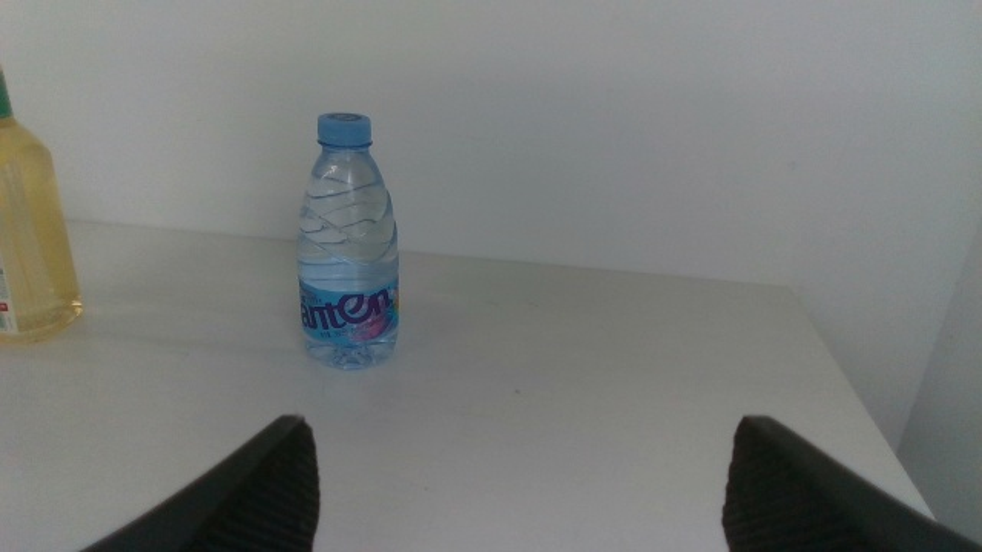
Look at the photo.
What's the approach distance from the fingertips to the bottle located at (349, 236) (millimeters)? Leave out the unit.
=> 324
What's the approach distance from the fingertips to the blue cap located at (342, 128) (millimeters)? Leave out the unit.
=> 332
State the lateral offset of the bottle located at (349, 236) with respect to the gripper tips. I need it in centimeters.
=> left 9.9
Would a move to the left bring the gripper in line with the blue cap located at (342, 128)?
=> Yes
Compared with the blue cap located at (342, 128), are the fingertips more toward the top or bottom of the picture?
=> Bottom
